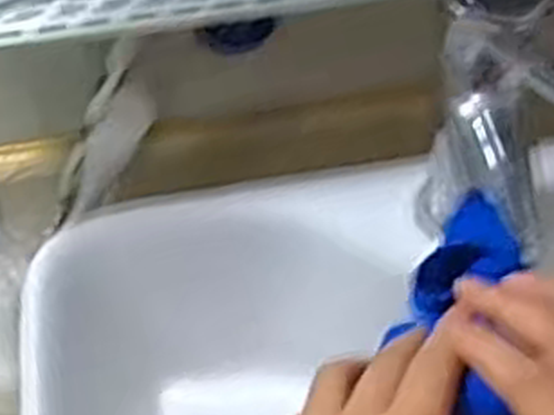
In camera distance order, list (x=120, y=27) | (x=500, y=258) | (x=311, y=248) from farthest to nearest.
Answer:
(x=311, y=248)
(x=120, y=27)
(x=500, y=258)

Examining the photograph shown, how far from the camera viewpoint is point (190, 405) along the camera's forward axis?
1.987ft

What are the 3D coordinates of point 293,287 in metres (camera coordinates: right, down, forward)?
(0.010, 0.047, 0.616)

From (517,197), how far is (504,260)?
0.122 ft

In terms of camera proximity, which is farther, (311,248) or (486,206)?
(311,248)

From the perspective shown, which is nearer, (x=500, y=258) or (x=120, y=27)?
(x=500, y=258)

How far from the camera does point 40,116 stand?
81.1 centimetres

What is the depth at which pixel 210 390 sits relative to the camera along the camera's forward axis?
611 mm

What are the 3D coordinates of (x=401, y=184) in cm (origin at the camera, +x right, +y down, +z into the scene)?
(7.0, -1.3, 59.0)

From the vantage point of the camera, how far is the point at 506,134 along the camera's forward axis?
0.45 metres

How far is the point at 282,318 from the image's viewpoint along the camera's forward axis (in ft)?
2.03

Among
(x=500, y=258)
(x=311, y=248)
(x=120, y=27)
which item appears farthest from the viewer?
(x=311, y=248)

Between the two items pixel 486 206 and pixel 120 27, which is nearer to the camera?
pixel 486 206

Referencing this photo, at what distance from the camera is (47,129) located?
2.663ft

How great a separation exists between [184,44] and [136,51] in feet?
0.14

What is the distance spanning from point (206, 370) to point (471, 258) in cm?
24.3

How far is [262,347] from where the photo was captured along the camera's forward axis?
0.62m

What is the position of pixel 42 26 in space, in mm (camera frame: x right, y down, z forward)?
(-109, -84, 486)

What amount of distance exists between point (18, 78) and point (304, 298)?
31.0 centimetres

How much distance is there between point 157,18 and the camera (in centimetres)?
48.9

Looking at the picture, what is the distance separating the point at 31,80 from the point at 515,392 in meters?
0.53

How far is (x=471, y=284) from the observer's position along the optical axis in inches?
15.86

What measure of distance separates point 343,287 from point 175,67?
0.569 ft
